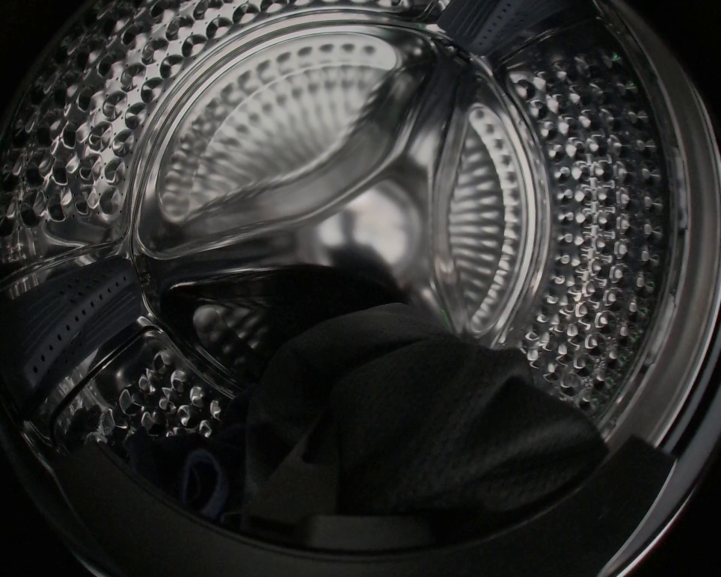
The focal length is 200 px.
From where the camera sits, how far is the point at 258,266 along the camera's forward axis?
0.151 m

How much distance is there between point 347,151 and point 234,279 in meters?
0.140

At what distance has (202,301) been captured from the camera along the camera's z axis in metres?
0.166

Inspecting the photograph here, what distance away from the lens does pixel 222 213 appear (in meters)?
0.134

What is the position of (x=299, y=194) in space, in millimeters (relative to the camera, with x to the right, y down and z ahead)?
(-44, -68, 130)

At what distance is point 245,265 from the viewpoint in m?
0.150

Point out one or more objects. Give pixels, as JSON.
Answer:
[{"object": "drum", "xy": [586, 225]}]

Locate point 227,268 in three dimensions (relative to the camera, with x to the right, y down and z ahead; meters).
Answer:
(-0.115, -0.017, 0.151)

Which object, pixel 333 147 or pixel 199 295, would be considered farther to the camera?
pixel 199 295

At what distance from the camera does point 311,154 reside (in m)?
0.123

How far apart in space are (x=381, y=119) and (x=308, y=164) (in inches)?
2.60

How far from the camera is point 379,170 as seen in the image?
5.19 inches

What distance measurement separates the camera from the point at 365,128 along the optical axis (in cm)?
12.0

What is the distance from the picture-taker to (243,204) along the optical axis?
5.20 inches

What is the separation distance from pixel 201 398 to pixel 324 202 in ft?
0.837

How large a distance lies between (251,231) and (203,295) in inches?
3.55

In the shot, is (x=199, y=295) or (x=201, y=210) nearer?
(x=201, y=210)
